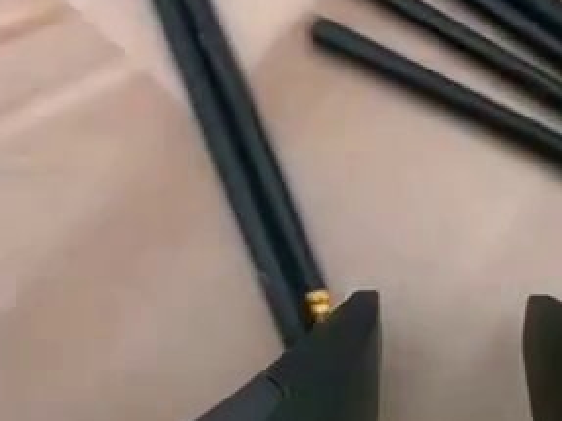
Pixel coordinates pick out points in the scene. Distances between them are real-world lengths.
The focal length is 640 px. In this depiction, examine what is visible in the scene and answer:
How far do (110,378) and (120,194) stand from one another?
3.3 centimetres

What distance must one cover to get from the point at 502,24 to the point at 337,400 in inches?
3.52

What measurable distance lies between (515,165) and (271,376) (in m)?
0.069

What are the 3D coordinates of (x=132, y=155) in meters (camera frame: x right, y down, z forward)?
(-0.026, -0.010, 0.124)

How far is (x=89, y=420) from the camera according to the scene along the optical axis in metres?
0.114

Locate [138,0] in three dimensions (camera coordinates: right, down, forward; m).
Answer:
(-0.026, -0.040, 0.131)

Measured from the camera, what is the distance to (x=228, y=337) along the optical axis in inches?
4.51

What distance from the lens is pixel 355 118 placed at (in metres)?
0.122

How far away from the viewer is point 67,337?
4.62 inches

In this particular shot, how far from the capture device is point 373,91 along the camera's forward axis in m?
0.123

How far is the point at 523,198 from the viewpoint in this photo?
11.5 cm

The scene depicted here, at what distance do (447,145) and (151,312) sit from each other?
0.204 ft

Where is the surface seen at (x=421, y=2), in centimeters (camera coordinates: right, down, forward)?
(2.8, -4.1, 12.4)

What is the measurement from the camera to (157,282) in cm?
11.8

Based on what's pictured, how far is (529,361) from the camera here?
0.096m

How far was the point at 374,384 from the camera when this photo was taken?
9.0 centimetres

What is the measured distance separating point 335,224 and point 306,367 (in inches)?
1.82

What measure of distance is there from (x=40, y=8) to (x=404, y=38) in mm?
69
